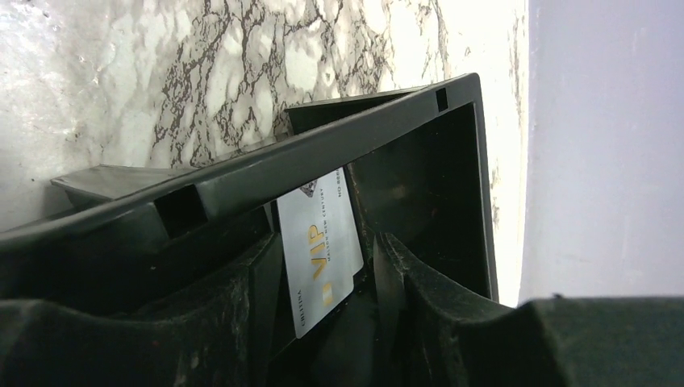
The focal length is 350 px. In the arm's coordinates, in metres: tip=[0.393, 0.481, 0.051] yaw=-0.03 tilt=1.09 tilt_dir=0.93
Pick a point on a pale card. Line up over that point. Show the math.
Pale card: at (317, 265)
Going straight down, the gripper lands at: (292, 232)
Offset right in the image: about 0.018 m
Offset up in the image: about -0.020 m
Image right, in the arm's axes = (cos(yaw), sin(yaw)) = (cos(-0.03), sin(-0.03)) = (1.000, -0.030)
Image up, in the arm's axes = (-sin(yaw), cos(yaw)) = (0.030, 1.000)
Move = offset right * image right + offset up * image up = 0.018 * (1.000, -0.030) + (-0.020) * (0.030, 1.000) = (0.017, -0.021) m
New position = tip + move = (0.393, 0.481) + (0.017, -0.021) = (0.410, 0.460) m
Distance to move = sqrt(0.017^2 + (-0.021)^2) = 0.027 m
Lined up before the move (within 0.02 m)? 0.027 >= 0.02, so no
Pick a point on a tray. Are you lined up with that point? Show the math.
Tray: at (338, 153)
Going straight down, the gripper lands at: (292, 232)
Offset right in the image: about -0.042 m (as if seen from straight overhead; perspective puts the point's pixel right of the landing spot)
Offset up in the image: about 0.033 m
Image right, in the arm's axes = (cos(yaw), sin(yaw)) = (cos(-0.03), sin(-0.03)) = (1.000, -0.030)
Image up, in the arm's axes = (-sin(yaw), cos(yaw)) = (0.030, 1.000)
Move = offset right * image right + offset up * image up = -0.042 * (1.000, -0.030) + 0.033 * (0.030, 1.000) = (-0.041, 0.034) m
New position = tip + move = (0.393, 0.481) + (-0.041, 0.034) = (0.352, 0.515) m
Distance to move = sqrt((-0.041)^2 + 0.034^2) = 0.053 m
Lined up (within 0.02 m)? 0.053 >= 0.02, so no
